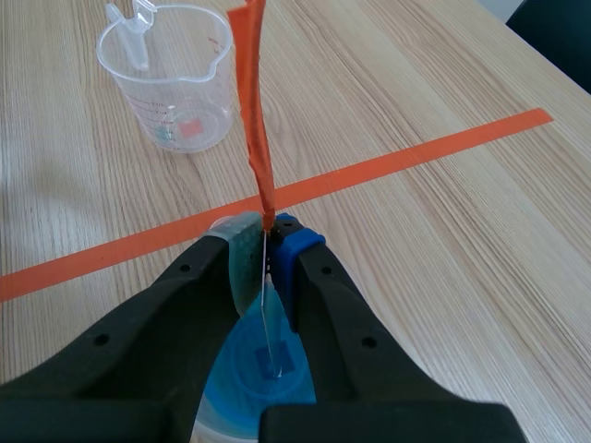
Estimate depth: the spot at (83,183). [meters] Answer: ~0.293 meters.
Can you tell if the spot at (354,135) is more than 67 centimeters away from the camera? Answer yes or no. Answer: No.
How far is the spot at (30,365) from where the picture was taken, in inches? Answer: ~8.7 inches.
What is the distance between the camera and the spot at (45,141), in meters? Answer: ~0.314 meters.
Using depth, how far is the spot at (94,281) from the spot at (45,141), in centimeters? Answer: ~15.2 centimeters.
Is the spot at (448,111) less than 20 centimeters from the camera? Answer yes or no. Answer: No.
